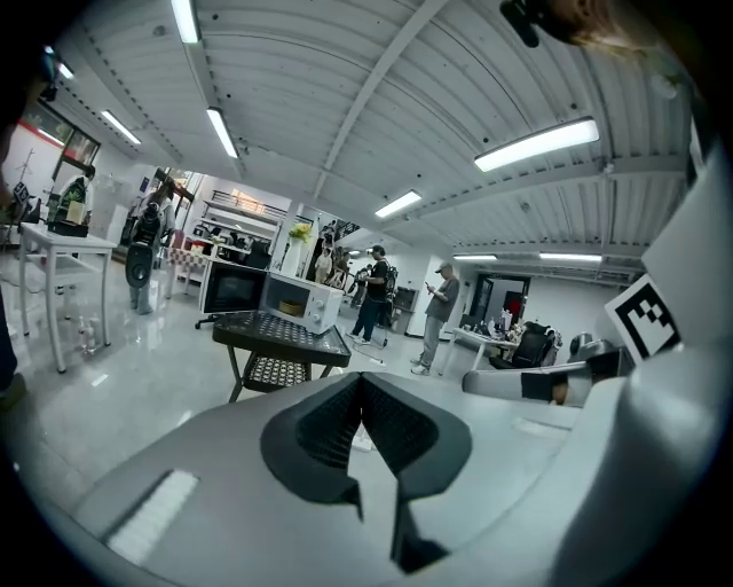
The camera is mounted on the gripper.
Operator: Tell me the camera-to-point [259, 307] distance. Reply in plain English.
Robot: Somewhere near 0.93 m.
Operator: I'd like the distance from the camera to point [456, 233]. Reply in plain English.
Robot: Maybe 3.84 m.
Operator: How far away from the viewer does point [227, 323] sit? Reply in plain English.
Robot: The depth is 0.63 m.
